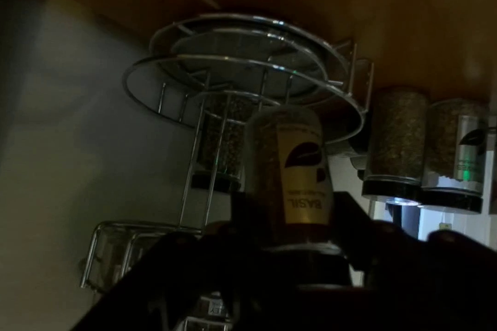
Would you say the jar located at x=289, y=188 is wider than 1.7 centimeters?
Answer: Yes
